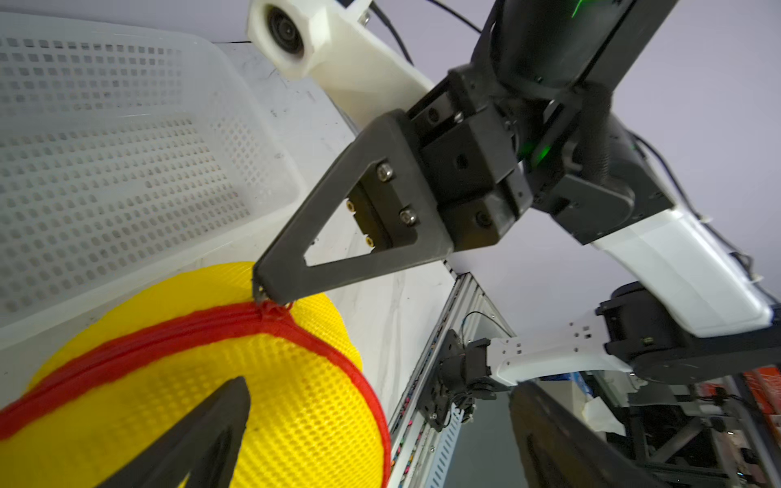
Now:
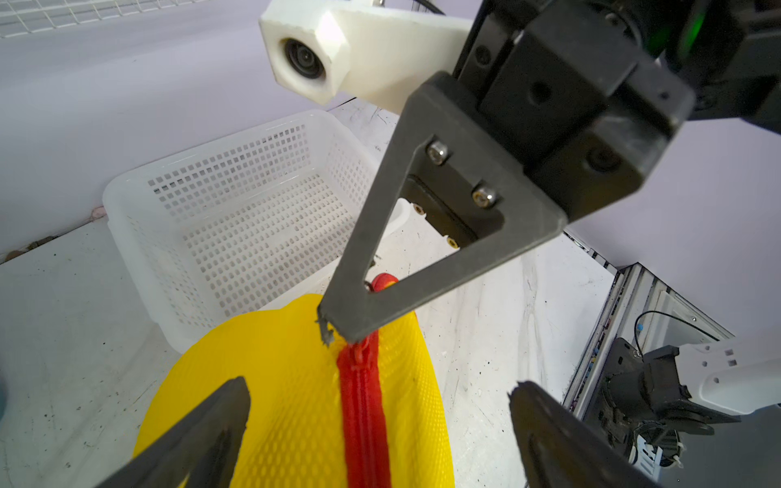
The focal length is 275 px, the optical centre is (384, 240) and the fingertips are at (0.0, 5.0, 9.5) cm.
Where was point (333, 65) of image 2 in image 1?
[314, 54]
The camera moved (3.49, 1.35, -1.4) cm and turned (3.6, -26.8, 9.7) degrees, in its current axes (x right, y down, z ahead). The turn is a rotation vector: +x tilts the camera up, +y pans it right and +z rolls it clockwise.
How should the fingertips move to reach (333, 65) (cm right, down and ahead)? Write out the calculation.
Match in image 1: (314, 54)
Lens distortion: small
With the camera's turn undone = (314, 54) rotated by (-3.6, 26.8, -9.7) degrees = (417, 86)
Shift in x = 417 − 333 = 84 px
Pixels from centre = 417 − 384 = 33 px
Depth = (focal length × move right − pixels from centre × move ahead) / shift = (275 × 3.49 − 33 × (-1.4)) / 84 = (959.75 − (-46.2)) / 84 = 1005.95 / 84 = 12.0 cm
Right of the camera ≈ -2.2 cm
Down from the camera ≈ -7.2 cm
From the fingertips = (right, down, depth) − fingertips = (-2.2, -7.2, 12.0) − (0.0, 5.0, 9.5) = (-2.2, -12.2, 2.5) cm
Would the fingertips close on that exact spot? no
